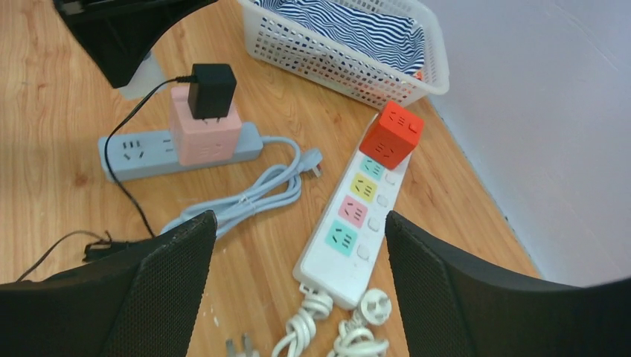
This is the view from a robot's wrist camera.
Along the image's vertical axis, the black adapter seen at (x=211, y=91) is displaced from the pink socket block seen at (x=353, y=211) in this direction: up.
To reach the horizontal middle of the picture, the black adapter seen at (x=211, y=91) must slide right.
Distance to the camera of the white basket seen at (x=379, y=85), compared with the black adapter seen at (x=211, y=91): farther.
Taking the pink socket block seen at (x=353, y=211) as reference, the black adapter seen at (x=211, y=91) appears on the left side in the photo.
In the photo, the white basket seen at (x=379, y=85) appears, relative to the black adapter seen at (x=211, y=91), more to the right.
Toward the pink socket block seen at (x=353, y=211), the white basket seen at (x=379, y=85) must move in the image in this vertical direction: down.
